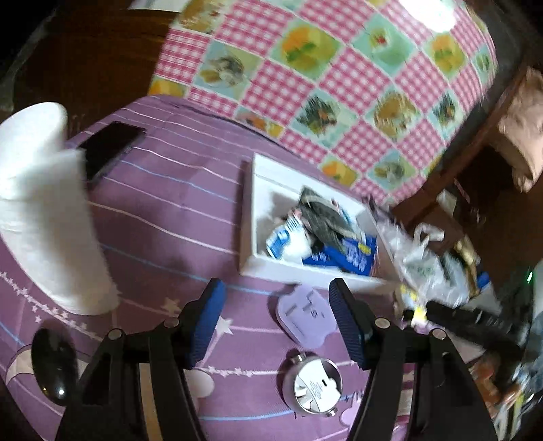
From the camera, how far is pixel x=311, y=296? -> Approx. 216 mm
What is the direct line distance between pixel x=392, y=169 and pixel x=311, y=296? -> Approx. 464 mm
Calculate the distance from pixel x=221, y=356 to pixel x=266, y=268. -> Approx. 96 mm
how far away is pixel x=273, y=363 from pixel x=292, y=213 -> Approx. 162 mm
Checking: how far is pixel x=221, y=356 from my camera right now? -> Approx. 147 mm
